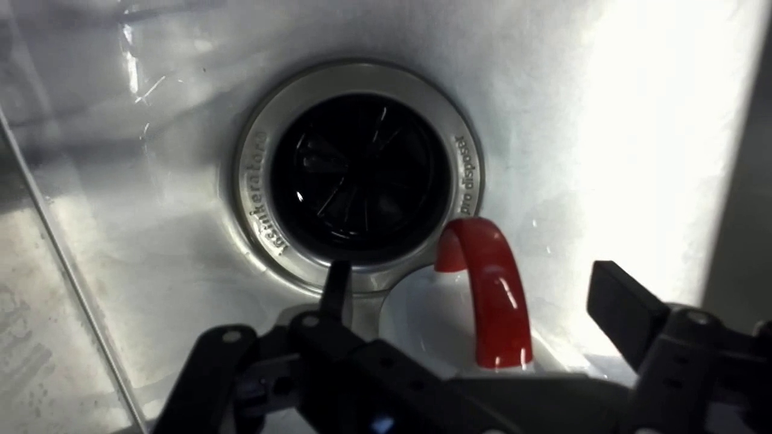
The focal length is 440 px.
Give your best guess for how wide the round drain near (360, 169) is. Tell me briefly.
I'd say 11 cm.

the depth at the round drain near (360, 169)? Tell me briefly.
Looks like 23 cm.

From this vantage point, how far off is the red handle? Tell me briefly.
The depth is 15 cm.

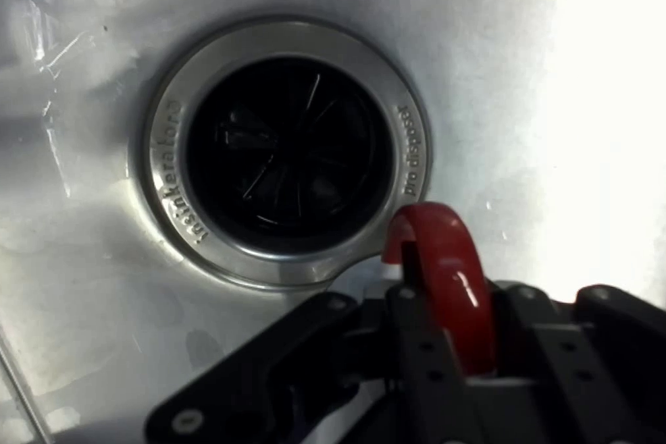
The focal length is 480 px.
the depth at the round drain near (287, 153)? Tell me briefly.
Looks like 22 cm.

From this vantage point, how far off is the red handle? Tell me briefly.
The depth is 14 cm.

